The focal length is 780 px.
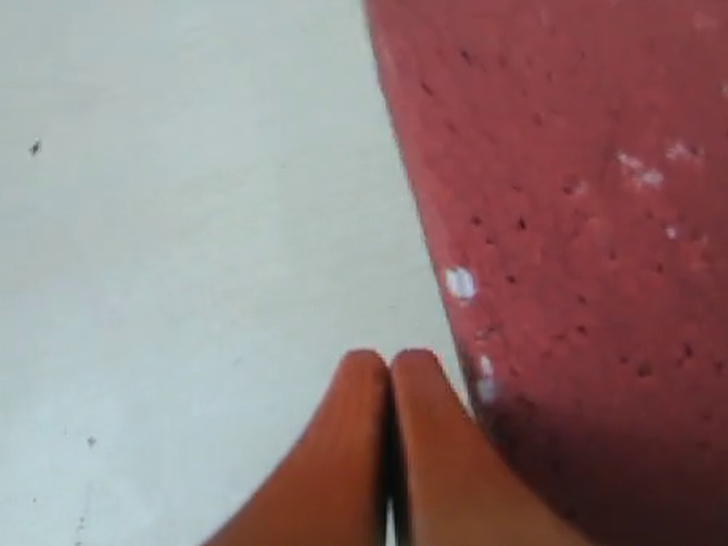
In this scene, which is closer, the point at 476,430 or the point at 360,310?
the point at 476,430

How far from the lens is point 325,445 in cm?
9.0

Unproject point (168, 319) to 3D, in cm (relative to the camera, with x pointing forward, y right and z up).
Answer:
(21.0, -5.1, -1.2)

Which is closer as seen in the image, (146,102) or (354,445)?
(354,445)

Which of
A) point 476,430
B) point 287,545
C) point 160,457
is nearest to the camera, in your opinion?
point 287,545

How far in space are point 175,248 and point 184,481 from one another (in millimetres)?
60

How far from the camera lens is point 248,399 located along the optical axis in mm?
202

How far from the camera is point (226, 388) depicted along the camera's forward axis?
0.668ft

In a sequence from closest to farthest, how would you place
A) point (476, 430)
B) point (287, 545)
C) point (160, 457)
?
1. point (287, 545)
2. point (476, 430)
3. point (160, 457)

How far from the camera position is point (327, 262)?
0.677 ft

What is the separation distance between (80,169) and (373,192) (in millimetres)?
86

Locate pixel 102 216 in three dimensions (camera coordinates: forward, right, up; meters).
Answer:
(0.220, -0.073, 0.016)

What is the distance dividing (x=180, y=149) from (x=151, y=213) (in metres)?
0.02

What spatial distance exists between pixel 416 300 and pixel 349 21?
84 millimetres

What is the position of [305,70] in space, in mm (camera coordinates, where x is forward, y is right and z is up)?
(220, -17, 58)

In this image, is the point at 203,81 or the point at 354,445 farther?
the point at 203,81

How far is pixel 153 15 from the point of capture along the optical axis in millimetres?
234

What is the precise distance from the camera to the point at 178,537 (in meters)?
0.20

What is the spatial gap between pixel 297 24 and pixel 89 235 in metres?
0.08

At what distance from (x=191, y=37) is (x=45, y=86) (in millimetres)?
46

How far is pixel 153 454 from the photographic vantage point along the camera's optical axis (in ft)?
0.67

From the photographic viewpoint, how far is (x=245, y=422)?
0.20 metres

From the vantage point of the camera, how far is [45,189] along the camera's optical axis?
0.737 ft
